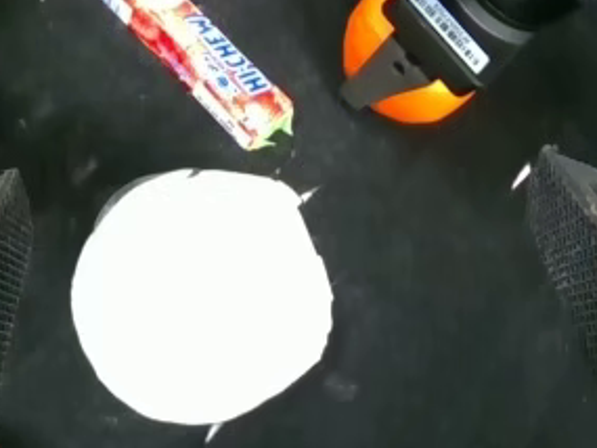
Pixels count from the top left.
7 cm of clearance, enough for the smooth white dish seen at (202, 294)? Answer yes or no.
no
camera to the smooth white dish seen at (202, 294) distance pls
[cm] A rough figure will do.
27 cm
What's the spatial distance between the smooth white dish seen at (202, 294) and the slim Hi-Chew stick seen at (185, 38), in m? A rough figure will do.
0.13 m
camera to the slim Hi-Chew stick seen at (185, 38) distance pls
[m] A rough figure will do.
0.32 m
